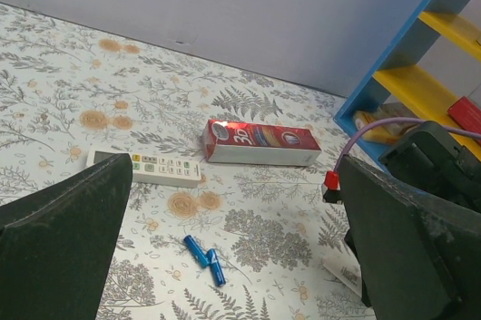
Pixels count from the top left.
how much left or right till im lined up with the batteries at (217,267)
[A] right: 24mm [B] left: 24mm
[B]
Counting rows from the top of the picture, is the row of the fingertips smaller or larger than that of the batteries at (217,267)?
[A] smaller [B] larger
[A]
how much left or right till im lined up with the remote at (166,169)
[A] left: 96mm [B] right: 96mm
[A]
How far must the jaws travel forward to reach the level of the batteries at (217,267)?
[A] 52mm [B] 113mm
[A]
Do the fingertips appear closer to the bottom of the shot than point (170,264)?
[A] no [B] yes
[A]
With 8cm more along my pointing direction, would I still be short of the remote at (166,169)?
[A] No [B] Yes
[B]
